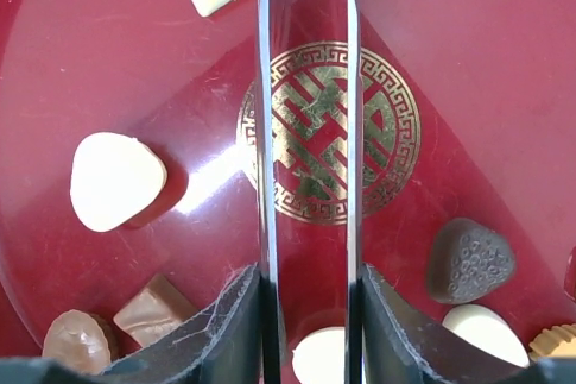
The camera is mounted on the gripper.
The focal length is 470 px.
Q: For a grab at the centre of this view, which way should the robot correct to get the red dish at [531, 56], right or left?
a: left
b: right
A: b
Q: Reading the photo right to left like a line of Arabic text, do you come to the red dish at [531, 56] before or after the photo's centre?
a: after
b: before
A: b
